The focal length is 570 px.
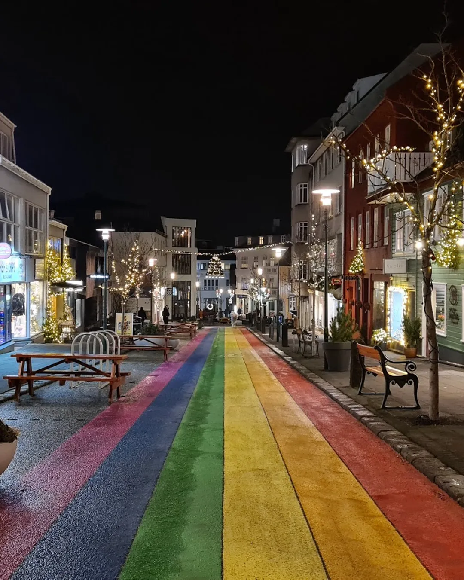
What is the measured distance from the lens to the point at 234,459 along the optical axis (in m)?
7.62

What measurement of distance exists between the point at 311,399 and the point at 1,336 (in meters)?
13.6

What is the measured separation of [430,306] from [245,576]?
671cm

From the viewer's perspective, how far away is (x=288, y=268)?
7288cm

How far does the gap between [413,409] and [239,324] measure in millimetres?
68027

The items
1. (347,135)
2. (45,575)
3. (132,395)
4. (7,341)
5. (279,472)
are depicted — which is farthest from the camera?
(347,135)

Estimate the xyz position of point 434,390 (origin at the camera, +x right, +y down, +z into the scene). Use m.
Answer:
(3.33, 1.66, 9.40)

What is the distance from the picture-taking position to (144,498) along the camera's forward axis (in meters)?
6.08

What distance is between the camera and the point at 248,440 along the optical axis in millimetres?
8625

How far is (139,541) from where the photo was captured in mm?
4988

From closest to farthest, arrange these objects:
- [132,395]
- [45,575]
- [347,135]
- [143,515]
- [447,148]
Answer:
[45,575], [143,515], [447,148], [132,395], [347,135]

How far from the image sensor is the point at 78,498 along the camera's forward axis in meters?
6.08

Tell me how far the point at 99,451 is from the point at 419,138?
65.6ft

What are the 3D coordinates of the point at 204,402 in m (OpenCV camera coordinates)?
(-0.57, 2.35, 11.95)

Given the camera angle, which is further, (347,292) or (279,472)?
(347,292)

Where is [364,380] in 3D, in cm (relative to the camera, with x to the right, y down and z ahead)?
(291, 199, 1255)

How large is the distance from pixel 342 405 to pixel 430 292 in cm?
290

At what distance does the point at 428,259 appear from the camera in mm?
9719

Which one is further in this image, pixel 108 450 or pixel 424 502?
pixel 108 450

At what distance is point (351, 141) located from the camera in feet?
106

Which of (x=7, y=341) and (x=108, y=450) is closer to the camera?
(x=108, y=450)

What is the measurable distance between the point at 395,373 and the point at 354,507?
18.1ft

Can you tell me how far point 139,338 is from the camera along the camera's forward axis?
23.5 metres
